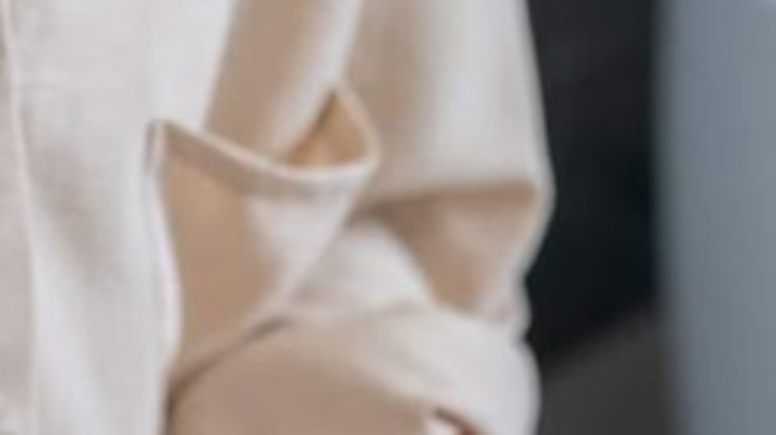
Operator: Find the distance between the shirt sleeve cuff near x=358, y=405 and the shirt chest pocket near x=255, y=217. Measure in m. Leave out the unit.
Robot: 0.09
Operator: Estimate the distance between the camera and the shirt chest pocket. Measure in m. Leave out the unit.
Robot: 1.37
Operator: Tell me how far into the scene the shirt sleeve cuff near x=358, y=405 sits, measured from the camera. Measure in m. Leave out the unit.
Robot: 1.40
